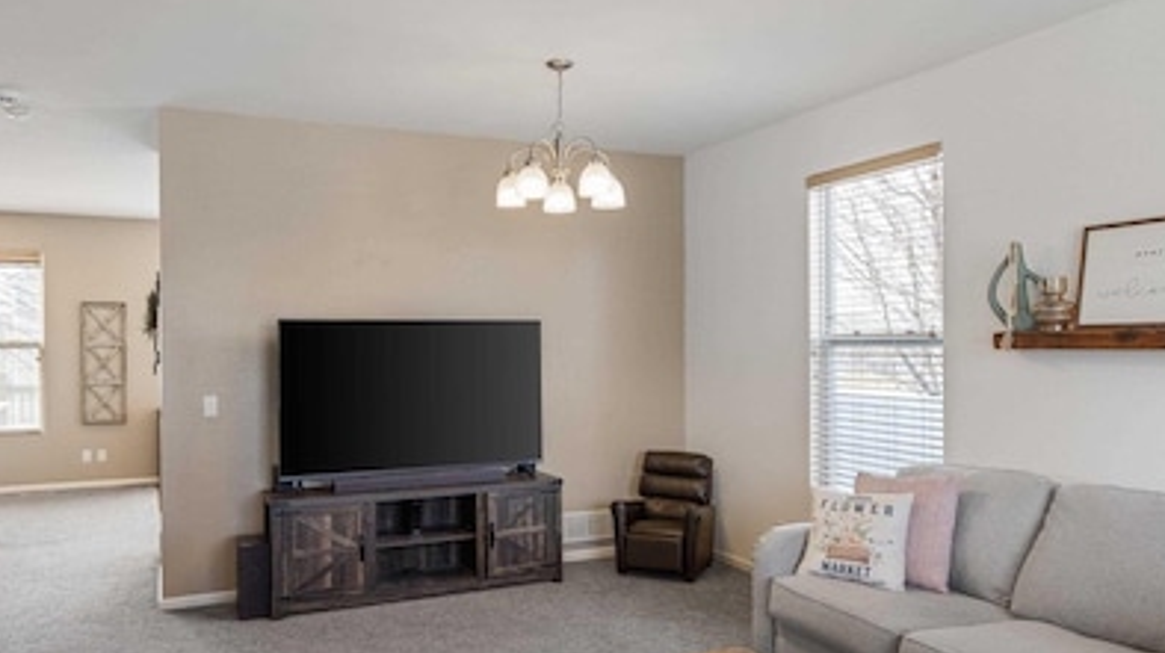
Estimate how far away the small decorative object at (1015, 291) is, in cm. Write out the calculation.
Edges: (1023, 245), (1001, 329)
Actual size ≈ 35.6 cm
Apparent size = sqrt((1023 - 1001)^2 + (329 - 245)^2) = 87 px
Focal length ≈ 880 px
Distance = focal length * actual size / apparent size = 880 * 35.6 / 87 = 360.1 cm
